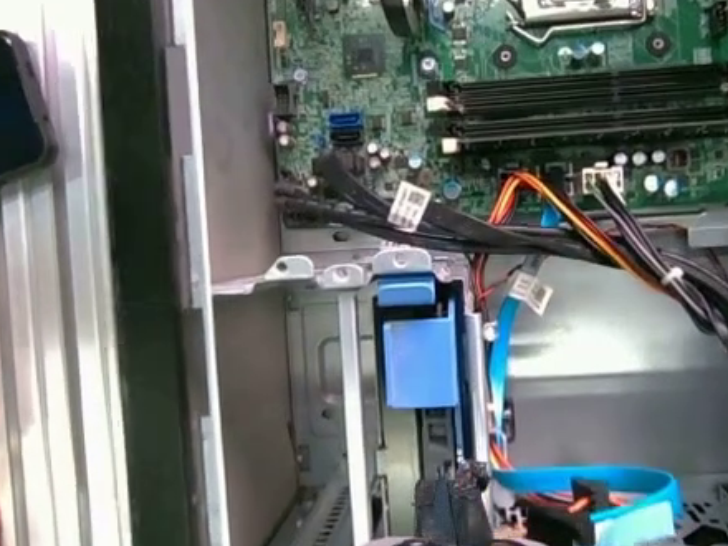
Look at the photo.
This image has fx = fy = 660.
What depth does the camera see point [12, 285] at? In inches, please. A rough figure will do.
15 in.

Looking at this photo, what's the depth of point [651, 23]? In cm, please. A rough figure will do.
31 cm.

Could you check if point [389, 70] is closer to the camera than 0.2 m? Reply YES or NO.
NO.

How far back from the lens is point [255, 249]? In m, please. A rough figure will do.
0.31 m.

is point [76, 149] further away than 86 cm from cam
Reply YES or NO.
NO.

